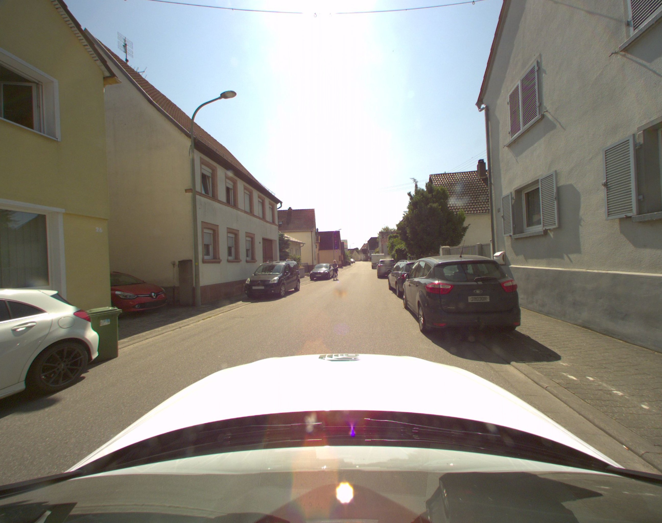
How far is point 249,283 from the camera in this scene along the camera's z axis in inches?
466

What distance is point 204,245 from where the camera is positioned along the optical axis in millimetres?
10803

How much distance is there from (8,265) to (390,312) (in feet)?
28.0

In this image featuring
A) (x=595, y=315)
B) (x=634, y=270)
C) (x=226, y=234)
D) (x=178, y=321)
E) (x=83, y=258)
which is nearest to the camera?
(x=634, y=270)

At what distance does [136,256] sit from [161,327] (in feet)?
17.5

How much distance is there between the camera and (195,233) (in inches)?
379

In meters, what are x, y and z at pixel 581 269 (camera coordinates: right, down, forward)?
(4.69, 0.17, 4.72)

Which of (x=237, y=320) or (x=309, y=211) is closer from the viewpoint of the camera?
(x=237, y=320)

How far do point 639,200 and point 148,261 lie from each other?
45.5 feet

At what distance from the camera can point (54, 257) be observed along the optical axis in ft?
18.1

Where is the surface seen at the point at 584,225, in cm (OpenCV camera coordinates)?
(466, -64, 464)

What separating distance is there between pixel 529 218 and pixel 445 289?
451 cm

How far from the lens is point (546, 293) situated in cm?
569

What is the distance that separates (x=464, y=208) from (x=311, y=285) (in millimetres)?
12551

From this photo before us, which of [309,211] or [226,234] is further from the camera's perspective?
[309,211]

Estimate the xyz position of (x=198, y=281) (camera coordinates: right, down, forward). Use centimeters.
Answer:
(-537, 84, 968)

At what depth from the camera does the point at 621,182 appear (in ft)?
12.6

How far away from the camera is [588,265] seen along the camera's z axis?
4587mm

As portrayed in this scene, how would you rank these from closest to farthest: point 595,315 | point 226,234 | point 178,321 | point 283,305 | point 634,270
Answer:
point 634,270
point 595,315
point 178,321
point 283,305
point 226,234

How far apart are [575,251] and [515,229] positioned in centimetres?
213

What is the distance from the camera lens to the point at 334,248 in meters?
58.5

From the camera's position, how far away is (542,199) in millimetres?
5623
